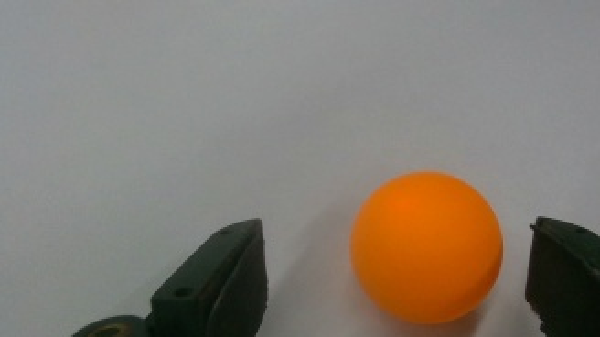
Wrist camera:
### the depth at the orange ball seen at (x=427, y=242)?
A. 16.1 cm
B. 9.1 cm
B. 9.1 cm

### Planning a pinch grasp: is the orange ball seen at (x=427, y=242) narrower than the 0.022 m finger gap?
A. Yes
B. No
B. No

